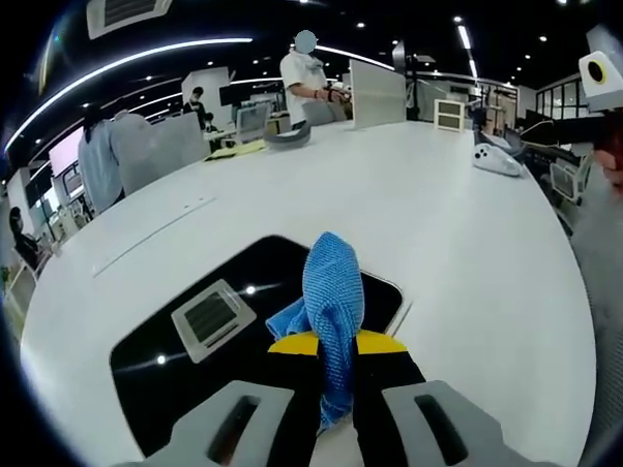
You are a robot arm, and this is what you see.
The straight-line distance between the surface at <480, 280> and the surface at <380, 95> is 122.8 centimeters.
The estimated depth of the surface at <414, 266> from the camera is 17.7 centimeters.
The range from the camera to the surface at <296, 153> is 61.3 centimeters.
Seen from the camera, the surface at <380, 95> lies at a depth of 101.9 centimeters.
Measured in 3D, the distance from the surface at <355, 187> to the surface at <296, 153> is 33.9 centimeters.
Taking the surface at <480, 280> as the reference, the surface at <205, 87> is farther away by 428.2 centimeters.
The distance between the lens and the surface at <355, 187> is 33.9 centimeters.
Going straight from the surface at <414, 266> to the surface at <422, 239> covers 4.5 centimeters.
